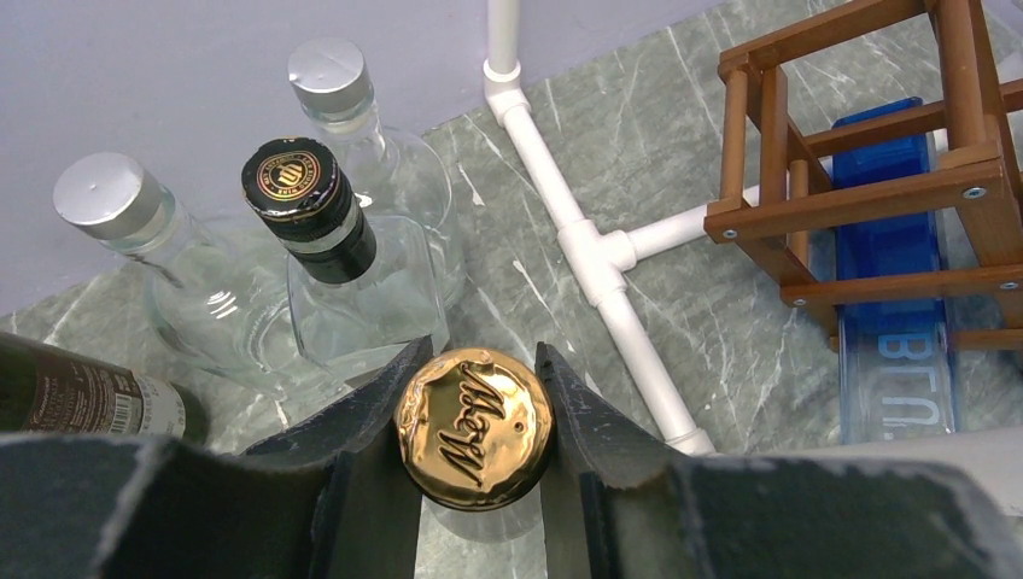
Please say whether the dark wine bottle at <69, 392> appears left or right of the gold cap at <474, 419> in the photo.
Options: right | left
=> left
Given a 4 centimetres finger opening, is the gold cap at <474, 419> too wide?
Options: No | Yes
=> No
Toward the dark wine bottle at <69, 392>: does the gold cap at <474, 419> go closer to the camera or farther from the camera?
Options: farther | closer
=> farther
